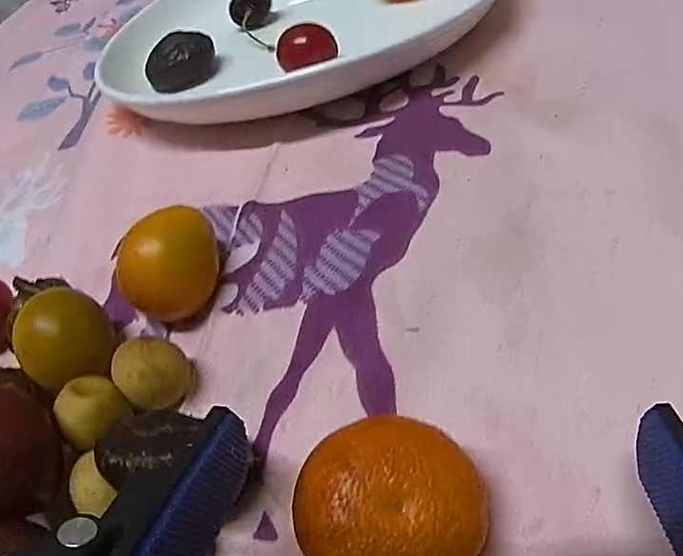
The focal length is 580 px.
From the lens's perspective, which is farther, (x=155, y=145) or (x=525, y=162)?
(x=155, y=145)

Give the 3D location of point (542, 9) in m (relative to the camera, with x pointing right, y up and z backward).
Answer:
(0.110, 0.153, -0.292)

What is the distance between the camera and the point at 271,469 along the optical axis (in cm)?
15.8

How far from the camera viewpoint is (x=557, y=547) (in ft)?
0.398

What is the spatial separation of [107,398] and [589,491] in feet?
0.458

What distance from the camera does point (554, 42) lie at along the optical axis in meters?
0.266

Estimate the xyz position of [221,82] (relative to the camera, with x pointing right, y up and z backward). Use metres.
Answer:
(-0.070, 0.108, -0.311)

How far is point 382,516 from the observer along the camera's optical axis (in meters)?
0.113

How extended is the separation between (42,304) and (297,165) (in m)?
0.121

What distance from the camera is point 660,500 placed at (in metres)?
0.091

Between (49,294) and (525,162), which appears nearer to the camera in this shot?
(49,294)

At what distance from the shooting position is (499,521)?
0.429 ft

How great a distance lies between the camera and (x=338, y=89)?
0.245 meters

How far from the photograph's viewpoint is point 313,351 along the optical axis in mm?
181

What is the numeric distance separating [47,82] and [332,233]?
0.347 metres

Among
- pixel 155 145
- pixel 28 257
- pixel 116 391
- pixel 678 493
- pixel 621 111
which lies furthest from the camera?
pixel 155 145

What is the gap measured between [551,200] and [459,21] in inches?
4.13

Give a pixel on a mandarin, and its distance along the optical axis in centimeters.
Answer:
(388, 509), 11.3 centimeters
